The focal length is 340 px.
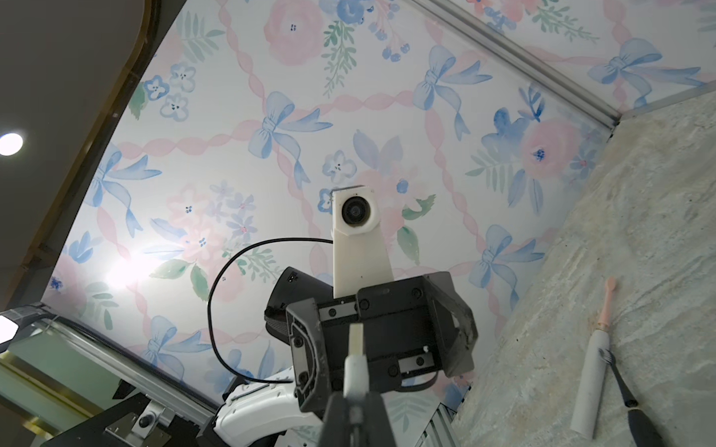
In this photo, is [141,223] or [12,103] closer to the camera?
[141,223]

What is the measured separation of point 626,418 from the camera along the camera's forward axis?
0.40m

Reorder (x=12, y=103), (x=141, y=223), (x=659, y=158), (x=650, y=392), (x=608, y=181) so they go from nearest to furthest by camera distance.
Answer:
(x=650, y=392) < (x=659, y=158) < (x=608, y=181) < (x=141, y=223) < (x=12, y=103)

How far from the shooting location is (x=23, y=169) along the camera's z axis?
1640 mm

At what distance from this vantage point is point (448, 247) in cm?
77.6

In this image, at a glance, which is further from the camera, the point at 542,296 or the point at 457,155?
the point at 457,155

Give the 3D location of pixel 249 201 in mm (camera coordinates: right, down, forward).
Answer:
(-241, -46, 746)

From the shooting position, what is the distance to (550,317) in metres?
0.60

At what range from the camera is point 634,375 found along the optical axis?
416 mm

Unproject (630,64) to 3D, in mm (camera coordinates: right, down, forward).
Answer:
(504, -275, 613)

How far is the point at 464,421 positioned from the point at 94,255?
857 millimetres

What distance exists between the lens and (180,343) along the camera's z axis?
765 mm

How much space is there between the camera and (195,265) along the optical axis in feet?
2.46

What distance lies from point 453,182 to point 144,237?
703mm

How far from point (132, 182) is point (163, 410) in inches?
18.61

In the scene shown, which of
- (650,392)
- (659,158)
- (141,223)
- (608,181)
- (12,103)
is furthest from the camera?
(12,103)

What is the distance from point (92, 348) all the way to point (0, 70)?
138.9cm

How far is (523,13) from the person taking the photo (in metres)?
0.66

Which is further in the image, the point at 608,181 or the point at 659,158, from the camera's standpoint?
the point at 608,181

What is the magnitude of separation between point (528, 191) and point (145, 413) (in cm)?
98.0

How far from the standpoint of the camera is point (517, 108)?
30.38 inches

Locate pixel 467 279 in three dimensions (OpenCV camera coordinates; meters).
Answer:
(0.254, 0.121, 0.779)

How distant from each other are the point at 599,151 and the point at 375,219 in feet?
2.57
